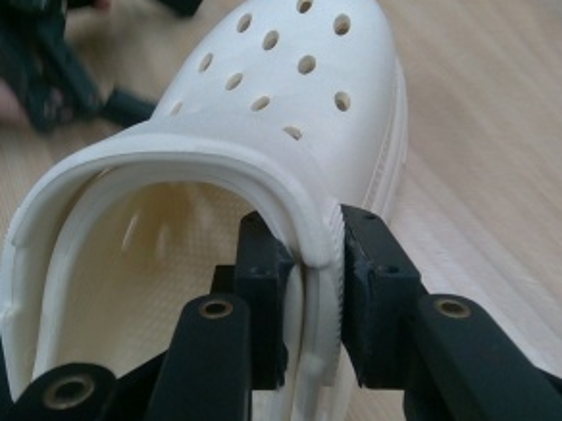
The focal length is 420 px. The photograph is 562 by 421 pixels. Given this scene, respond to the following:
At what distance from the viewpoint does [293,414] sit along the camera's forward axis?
3.76 inches

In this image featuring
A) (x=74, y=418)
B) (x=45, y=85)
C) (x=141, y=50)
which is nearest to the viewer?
(x=74, y=418)

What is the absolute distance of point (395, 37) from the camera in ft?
0.820

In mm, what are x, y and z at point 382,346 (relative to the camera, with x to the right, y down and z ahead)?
(19, 26, 81)

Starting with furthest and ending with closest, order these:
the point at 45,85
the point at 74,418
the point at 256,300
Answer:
the point at 45,85, the point at 256,300, the point at 74,418

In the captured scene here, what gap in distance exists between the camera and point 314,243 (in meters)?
0.086

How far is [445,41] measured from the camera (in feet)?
0.795

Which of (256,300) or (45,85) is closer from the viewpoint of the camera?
(256,300)

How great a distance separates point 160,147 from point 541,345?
0.579ft

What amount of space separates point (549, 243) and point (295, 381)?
15.5 centimetres

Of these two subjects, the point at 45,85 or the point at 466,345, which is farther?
the point at 45,85

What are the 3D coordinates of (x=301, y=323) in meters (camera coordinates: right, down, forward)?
(0.004, 0.025, 0.091)

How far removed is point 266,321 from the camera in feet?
0.256

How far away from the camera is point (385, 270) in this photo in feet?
0.262

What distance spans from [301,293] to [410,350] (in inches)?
0.96

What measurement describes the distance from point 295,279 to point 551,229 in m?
0.161

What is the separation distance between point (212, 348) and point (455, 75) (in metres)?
0.222

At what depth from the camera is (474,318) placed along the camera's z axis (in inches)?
2.79

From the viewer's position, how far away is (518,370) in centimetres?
5.9

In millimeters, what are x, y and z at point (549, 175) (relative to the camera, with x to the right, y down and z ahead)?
(129, -17, 203)

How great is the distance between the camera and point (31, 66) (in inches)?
8.24
